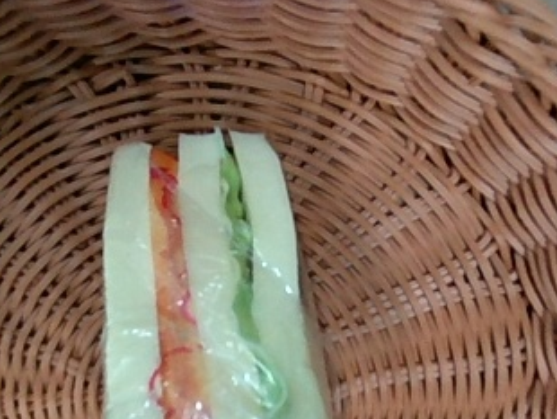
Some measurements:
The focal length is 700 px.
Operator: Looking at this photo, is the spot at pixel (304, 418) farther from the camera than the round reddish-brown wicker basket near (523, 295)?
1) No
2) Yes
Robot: 1)
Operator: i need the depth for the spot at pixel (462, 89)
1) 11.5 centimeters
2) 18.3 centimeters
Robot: 2)
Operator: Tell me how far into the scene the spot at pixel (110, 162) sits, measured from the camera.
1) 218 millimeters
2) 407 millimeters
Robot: 1)
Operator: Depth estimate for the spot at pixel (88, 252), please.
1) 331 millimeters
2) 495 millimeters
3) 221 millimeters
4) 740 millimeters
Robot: 3)
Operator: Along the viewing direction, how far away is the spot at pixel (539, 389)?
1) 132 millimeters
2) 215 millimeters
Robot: 2)
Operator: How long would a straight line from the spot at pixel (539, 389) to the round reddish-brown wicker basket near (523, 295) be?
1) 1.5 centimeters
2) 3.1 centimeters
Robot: 2)
